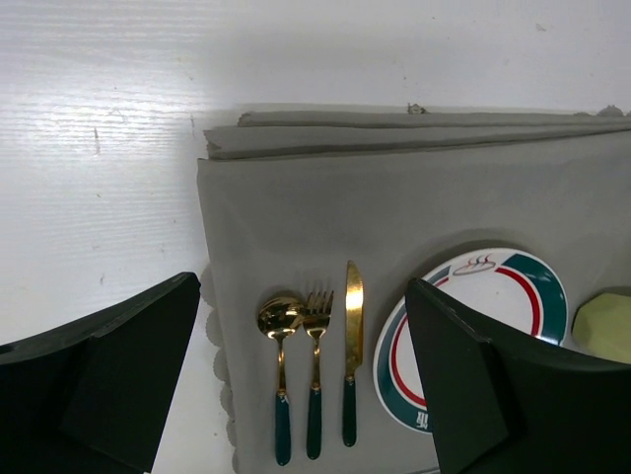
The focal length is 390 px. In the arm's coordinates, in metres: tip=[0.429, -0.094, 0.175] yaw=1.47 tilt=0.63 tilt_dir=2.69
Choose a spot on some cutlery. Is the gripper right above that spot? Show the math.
Cutlery: at (315, 375)
Going straight down, the gripper lands at: (262, 209)
Error right in the picture ≈ 0.043 m
Error up in the picture ≈ -0.157 m
Picture right, in the arm's axes = (cos(yaw), sin(yaw)) = (cos(1.47), sin(1.47)) = (0.101, 0.995)
Picture up, in the arm's axes = (-sin(yaw), cos(yaw)) = (-0.995, 0.101)
Move = error right × picture right + error up × picture up = 0.043 × (0.101, 0.995) + (-0.157) × (-0.995, 0.101) = (0.161, 0.027) m
Target = tip + move = (0.429, -0.094) + (0.161, 0.027) = (0.590, -0.067) m
Distance to move = √(0.161² + 0.027²) = 0.163 m
Lined up (within 0.02 m)? 0.163 ≥ 0.02, so no
